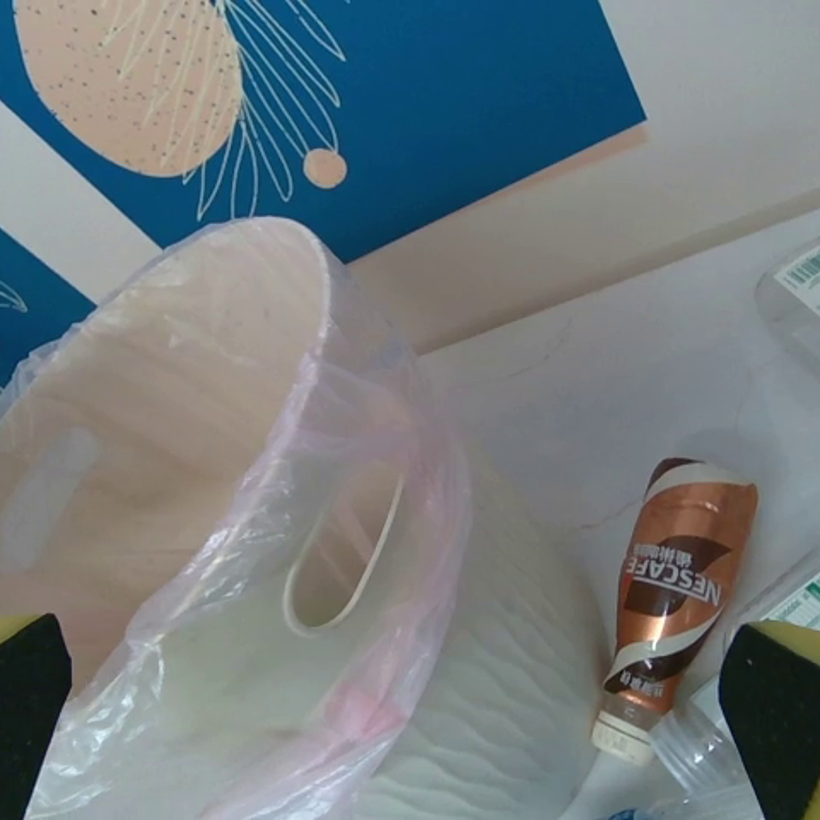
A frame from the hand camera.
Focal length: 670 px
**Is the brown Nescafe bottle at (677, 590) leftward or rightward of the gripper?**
The brown Nescafe bottle at (677, 590)? right.

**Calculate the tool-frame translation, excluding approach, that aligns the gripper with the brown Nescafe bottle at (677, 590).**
Shift 15.0 cm to the right and 17.0 cm down.

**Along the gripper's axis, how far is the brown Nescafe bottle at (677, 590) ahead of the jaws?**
20.3 cm ahead.

